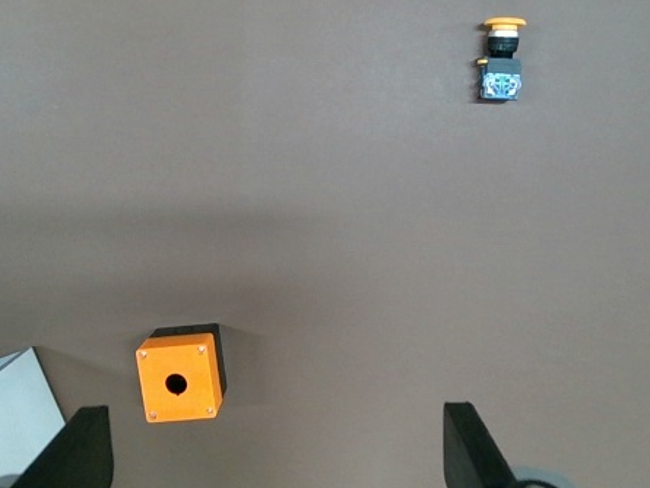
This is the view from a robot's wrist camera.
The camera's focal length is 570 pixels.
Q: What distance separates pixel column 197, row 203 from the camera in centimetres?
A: 59.5 cm
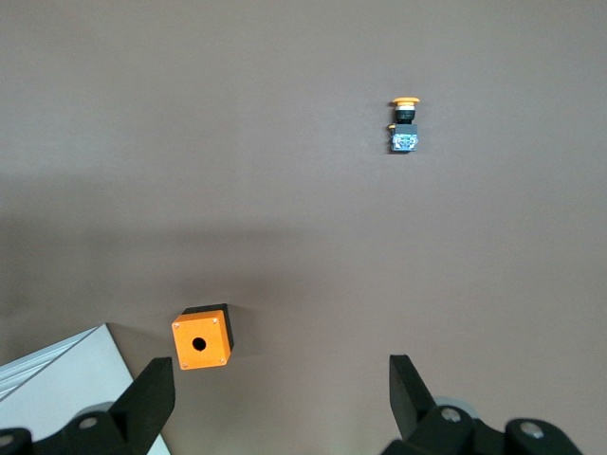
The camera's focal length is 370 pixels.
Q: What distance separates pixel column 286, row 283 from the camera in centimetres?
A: 60.4 cm
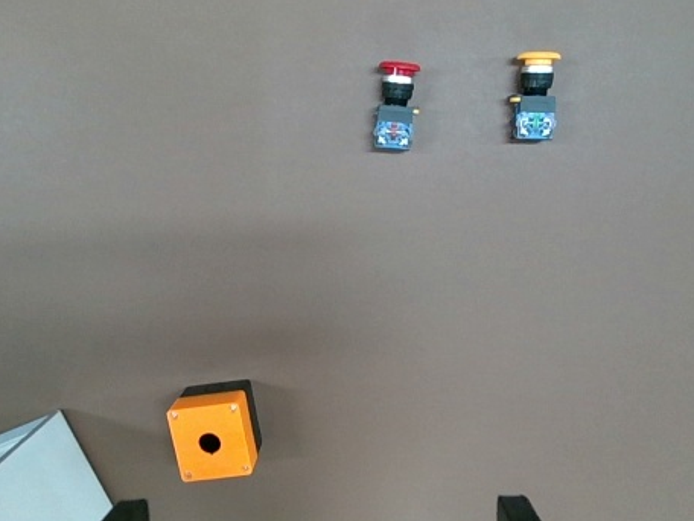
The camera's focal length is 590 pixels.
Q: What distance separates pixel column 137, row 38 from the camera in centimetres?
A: 56.9 cm
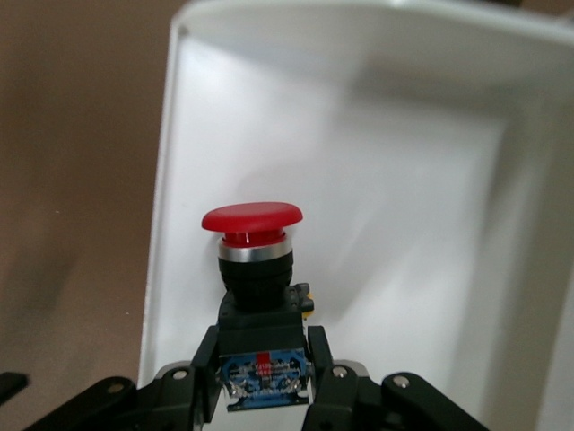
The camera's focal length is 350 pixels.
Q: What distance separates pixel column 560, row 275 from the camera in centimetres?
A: 22.6 cm
